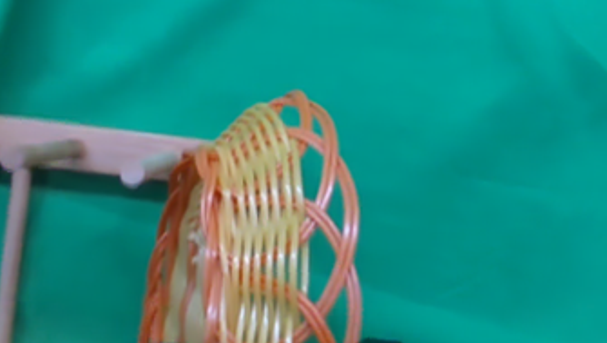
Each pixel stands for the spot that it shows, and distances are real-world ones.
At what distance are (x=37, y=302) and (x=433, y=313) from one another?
0.651ft

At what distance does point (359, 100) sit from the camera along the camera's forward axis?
405 millimetres

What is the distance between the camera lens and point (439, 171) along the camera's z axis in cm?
40.8

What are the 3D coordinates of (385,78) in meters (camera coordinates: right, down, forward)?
(0.040, -0.046, 0.404)

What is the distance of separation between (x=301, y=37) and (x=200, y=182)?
10.6 cm

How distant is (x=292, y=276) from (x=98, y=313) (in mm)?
171

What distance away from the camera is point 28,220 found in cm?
40.9

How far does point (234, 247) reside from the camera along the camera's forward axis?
29.0cm

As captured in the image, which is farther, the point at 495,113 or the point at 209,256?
the point at 495,113

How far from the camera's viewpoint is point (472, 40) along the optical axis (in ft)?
1.320

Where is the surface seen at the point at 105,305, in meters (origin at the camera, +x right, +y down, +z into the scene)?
(-0.099, 0.067, 0.413)

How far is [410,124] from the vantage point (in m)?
0.406

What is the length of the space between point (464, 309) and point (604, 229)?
0.259 feet

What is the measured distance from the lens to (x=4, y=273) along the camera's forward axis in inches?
16.05

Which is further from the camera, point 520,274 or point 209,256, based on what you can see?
point 520,274

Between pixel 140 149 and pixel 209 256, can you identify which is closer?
pixel 209 256

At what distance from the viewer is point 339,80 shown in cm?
40.5

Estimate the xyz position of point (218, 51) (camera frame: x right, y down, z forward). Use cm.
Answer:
(-4.2, -5.9, 40.3)

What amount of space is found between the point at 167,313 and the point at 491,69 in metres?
0.194

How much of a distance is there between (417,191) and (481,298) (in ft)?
0.202

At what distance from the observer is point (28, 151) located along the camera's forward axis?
34.9 cm
